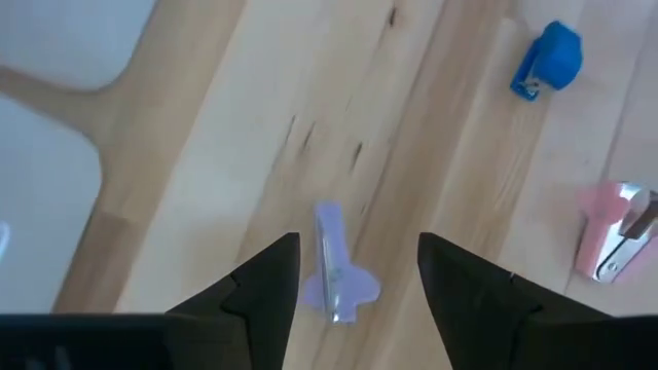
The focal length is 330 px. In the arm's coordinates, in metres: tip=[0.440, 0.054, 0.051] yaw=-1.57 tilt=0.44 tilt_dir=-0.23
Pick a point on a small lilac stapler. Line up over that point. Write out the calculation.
Small lilac stapler: at (341, 287)
Going straight down, the gripper lands at: (339, 235)
Error right in the image ≈ 0.001 m
Error up in the image ≈ -0.025 m
Image right, in the arm's axes = (cos(yaw), sin(yaw)) = (cos(-1.57), sin(-1.57)) = (0.001, -1.000)
Image up, in the arm's axes = (-sin(yaw), cos(yaw)) = (1.000, 0.001)
Move = error right × image right + error up × image up = 0.001 × (0.001, -1.000) + (-0.025) × (1.000, 0.001) = (-0.025, -0.001) m
Target = tip + move = (0.440, 0.054) + (-0.025, -0.001) = (0.415, 0.053) m
Length of the move = √((-0.025)² + (-0.001)²) = 0.025 m
Lined up already (within 0.02 m)? 0.025 ≥ 0.02, so no
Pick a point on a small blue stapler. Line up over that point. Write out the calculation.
Small blue stapler: at (551, 63)
Going straight down, the gripper lands at: (339, 235)
Error right in the image ≈ 0.105 m
Error up in the image ≈ 0.086 m
Image right, in the arm's axes = (cos(yaw), sin(yaw)) = (cos(-1.57), sin(-1.57)) = (0.001, -1.000)
Image up, in the arm's axes = (-sin(yaw), cos(yaw)) = (1.000, 0.001)
Move = error right × image right + error up × image up = 0.105 × (0.001, -1.000) + 0.086 × (1.000, 0.001) = (0.086, -0.105) m
Target = tip + move = (0.440, 0.054) + (0.086, -0.105) = (0.526, -0.051) m
Length of the move = √(0.086² + (-0.105)²) = 0.136 m
Lined up already (within 0.02 m)? 0.136 ≥ 0.02, so no
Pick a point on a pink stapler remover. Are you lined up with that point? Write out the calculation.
Pink stapler remover: at (620, 205)
Going straight down, the gripper lands at: (339, 235)
Error right in the image ≈ 0.145 m
Error up in the image ≈ 0.015 m
Image right, in the arm's axes = (cos(yaw), sin(yaw)) = (cos(-1.57), sin(-1.57)) = (0.001, -1.000)
Image up, in the arm's axes = (-sin(yaw), cos(yaw)) = (1.000, 0.001)
Move = error right × image right + error up × image up = 0.145 × (0.001, -1.000) + 0.015 × (1.000, 0.001) = (0.015, -0.145) m
Target = tip + move = (0.440, 0.054) + (0.015, -0.145) = (0.455, -0.091) m
Length of the move = √(0.015² + (-0.145)²) = 0.146 m
Lined up (within 0.02 m)? 0.146 ≥ 0.02, so no
